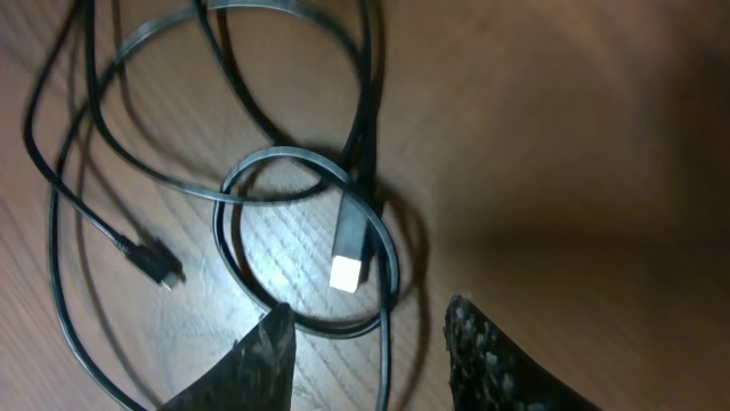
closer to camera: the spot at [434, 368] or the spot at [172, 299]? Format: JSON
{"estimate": "spot at [434, 368]"}
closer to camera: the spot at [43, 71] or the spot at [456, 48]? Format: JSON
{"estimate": "spot at [456, 48]"}
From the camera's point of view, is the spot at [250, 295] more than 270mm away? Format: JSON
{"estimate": false}
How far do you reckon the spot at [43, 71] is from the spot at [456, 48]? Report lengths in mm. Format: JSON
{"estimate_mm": 211}
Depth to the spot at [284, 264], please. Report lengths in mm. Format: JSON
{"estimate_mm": 168}
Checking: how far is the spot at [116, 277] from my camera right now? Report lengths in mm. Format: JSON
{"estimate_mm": 189}
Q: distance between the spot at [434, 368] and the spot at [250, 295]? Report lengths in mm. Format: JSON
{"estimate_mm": 88}
